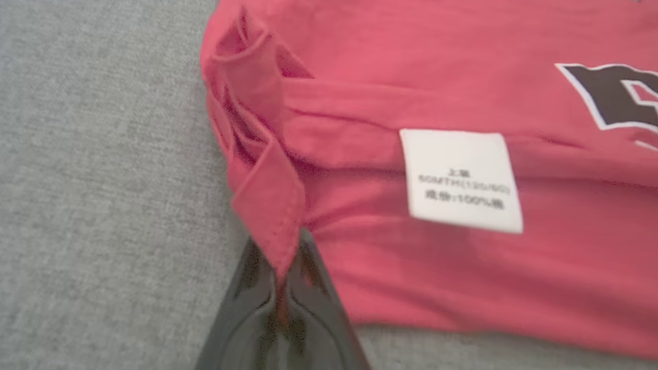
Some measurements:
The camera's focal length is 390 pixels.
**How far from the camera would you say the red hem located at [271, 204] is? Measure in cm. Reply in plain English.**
It's 8.9 centimetres away.

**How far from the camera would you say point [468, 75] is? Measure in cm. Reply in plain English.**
It's 15.0 centimetres away.

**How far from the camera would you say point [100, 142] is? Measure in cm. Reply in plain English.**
It's 9.7 centimetres away.

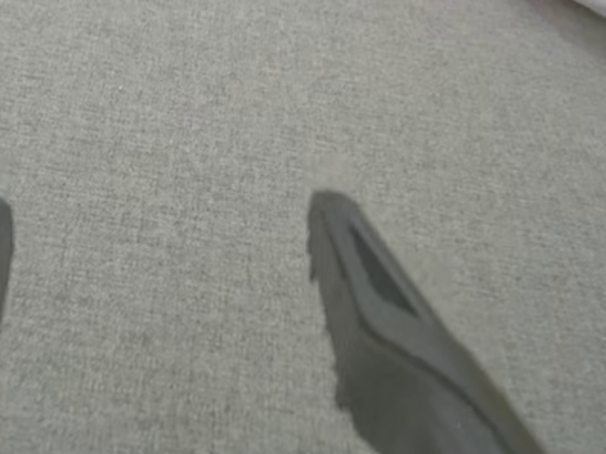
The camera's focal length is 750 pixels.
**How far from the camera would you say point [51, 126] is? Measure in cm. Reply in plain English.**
It's 19.5 centimetres away.

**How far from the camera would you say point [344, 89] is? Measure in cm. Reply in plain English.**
It's 23.9 centimetres away.

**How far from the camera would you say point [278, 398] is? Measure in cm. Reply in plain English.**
It's 17.0 centimetres away.

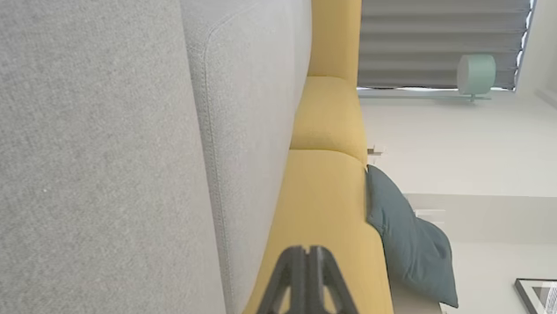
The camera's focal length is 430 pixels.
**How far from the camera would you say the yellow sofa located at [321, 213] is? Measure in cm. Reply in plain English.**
It's 128.6 centimetres away.

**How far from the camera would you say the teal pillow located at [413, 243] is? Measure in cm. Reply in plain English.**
It's 134.6 centimetres away.

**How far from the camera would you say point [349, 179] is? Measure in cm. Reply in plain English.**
It's 151.3 centimetres away.

